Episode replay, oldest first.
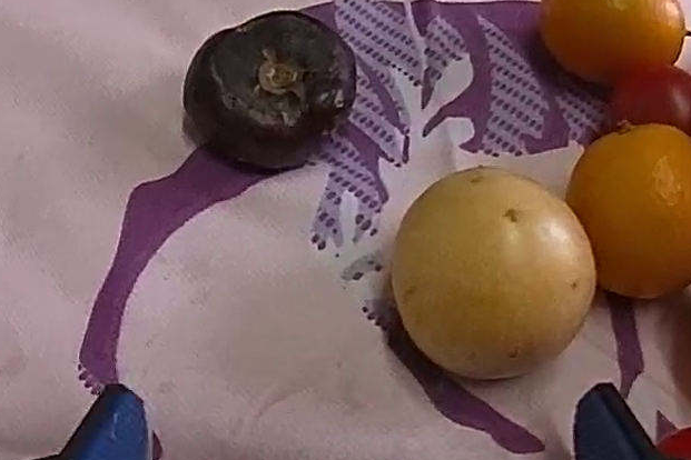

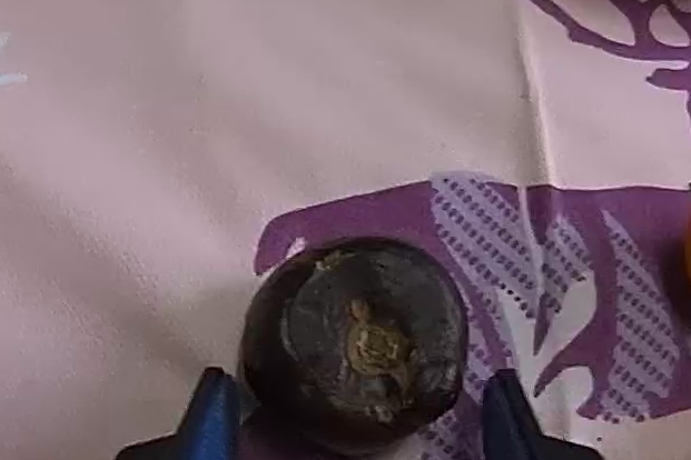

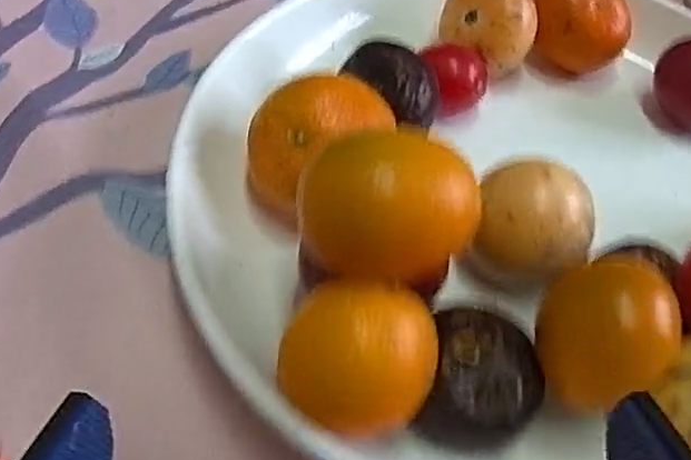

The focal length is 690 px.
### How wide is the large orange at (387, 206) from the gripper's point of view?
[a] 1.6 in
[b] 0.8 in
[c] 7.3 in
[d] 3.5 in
a

